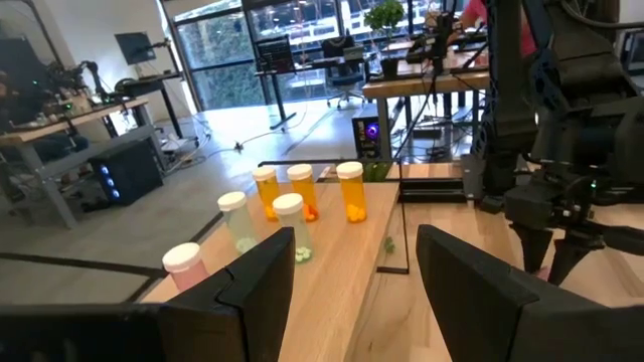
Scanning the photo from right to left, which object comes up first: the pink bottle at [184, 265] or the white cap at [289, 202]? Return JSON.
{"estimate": "the white cap"}

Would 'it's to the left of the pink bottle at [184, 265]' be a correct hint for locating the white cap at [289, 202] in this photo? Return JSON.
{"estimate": "no"}

